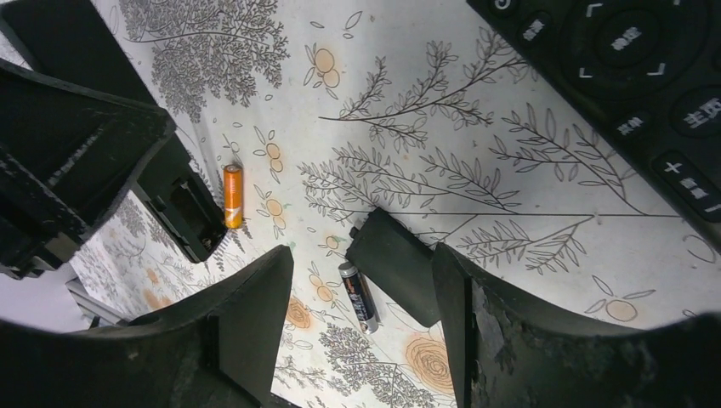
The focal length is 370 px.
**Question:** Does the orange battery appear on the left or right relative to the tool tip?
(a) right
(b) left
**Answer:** b

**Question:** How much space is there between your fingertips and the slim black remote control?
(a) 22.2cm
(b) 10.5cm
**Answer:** b

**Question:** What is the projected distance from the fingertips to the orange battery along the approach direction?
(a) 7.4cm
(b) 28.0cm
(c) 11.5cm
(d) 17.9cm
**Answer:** a

